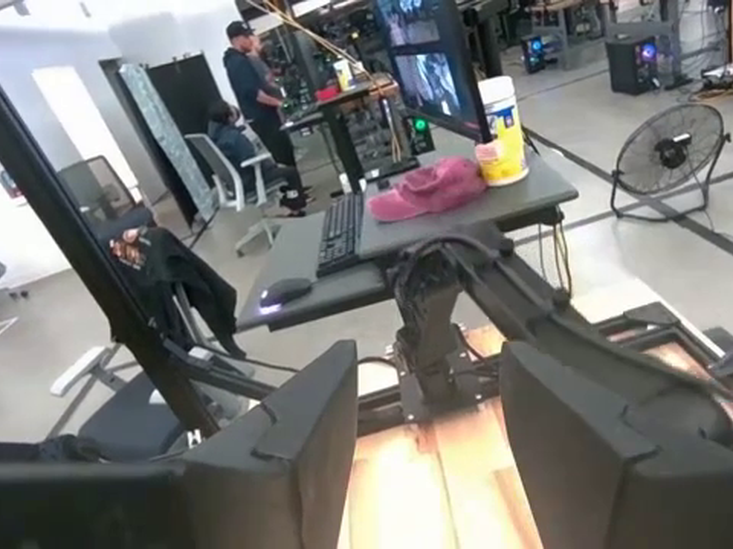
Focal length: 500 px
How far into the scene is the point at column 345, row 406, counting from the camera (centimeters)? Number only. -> 8.3
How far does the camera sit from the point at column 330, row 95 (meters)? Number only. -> 3.611
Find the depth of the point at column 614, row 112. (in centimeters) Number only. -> 460.1
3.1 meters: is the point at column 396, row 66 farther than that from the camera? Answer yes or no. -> No
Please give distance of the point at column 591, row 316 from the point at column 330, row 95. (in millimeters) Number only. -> 3169
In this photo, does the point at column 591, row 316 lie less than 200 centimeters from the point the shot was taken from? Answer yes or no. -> Yes
